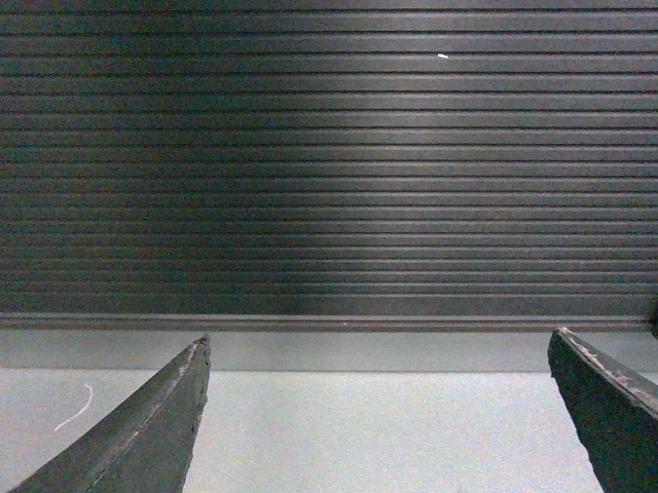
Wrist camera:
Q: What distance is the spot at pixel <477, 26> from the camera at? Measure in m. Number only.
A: 0.482
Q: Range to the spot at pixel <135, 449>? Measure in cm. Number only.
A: 6.8
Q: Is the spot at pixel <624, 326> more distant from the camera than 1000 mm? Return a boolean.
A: False
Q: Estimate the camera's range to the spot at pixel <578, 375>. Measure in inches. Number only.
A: 3.4
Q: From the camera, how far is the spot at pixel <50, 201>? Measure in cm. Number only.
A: 60.6
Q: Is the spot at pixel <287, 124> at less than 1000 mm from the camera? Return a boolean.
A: True
